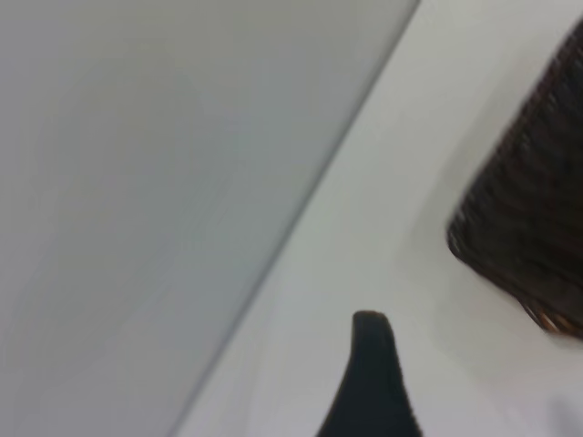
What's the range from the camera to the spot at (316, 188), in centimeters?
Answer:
79.9
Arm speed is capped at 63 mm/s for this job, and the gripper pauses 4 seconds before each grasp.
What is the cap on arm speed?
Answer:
63 mm/s
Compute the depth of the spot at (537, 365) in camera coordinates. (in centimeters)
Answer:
58.9
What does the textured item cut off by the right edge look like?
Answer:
It looks like a dark woven basket or box, only partly in view.
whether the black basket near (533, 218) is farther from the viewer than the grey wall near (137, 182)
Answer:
no
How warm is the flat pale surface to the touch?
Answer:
Can't tell from the photo.
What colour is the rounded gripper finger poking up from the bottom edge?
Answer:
Black
